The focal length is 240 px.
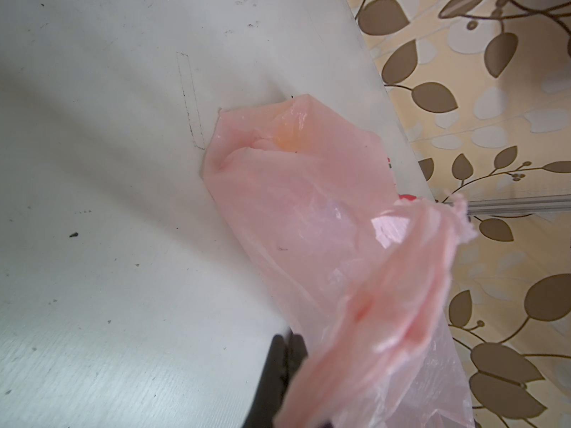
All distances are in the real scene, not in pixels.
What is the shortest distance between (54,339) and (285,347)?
7.62 inches

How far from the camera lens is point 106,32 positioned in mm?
200

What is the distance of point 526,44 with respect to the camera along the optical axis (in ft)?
1.473

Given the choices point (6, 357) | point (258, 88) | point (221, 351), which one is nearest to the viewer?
point (6, 357)

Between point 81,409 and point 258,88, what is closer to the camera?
point 81,409

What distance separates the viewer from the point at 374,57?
568 mm

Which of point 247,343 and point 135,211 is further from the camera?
point 247,343

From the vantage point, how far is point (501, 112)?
0.558 m

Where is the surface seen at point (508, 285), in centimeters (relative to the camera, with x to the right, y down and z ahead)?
(63.7, 19.0, 66.9)

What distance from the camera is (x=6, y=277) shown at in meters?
0.157

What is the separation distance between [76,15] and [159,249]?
0.602 ft

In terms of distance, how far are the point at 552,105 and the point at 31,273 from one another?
0.866m

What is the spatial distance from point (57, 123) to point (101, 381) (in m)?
0.187

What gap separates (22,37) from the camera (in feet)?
0.549

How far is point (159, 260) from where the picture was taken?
22.0 centimetres

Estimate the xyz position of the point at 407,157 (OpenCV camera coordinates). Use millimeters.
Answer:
(342, -147, 666)

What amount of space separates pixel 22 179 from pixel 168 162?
3.81 inches

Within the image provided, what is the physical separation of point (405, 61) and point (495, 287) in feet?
2.108

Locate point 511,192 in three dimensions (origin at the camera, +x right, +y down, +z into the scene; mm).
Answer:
(695, -62, 723)

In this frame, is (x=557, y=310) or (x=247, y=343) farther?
(x=557, y=310)

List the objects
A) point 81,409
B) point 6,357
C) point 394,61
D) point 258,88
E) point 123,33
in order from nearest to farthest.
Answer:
1. point 6,357
2. point 81,409
3. point 123,33
4. point 258,88
5. point 394,61

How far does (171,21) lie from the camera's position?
237 millimetres

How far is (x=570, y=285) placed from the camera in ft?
1.942
